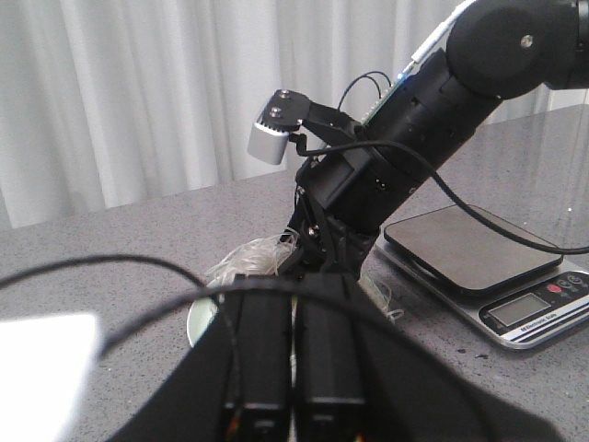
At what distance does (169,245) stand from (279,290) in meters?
0.516

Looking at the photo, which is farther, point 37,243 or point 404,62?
point 404,62

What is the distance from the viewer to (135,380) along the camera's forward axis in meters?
0.381

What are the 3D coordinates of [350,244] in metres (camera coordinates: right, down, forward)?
(0.040, 0.032, 0.326)

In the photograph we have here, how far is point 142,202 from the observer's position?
0.715 m

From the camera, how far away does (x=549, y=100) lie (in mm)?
1043

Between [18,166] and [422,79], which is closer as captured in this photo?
[422,79]

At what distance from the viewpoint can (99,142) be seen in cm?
65.9

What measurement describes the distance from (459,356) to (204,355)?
0.357 meters

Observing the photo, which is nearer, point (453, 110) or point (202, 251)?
point (453, 110)

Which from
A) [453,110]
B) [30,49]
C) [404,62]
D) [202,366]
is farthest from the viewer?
[404,62]

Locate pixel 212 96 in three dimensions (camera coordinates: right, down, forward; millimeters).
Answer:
(-134, -169, 730)

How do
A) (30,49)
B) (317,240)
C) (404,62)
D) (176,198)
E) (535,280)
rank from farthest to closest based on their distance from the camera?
(404,62) → (176,198) → (30,49) → (535,280) → (317,240)

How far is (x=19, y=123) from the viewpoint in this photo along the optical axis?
621 millimetres

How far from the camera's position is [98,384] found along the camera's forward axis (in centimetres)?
38.1

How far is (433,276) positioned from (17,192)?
1.867ft

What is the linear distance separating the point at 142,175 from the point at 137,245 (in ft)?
0.571

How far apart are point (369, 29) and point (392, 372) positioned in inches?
31.83

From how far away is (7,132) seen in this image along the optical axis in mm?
609

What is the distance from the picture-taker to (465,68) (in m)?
0.271

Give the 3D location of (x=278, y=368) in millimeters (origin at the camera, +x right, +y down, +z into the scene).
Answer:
(-3, 28, 76)

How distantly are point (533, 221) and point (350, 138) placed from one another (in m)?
0.390

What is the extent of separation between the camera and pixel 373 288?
1.444 ft
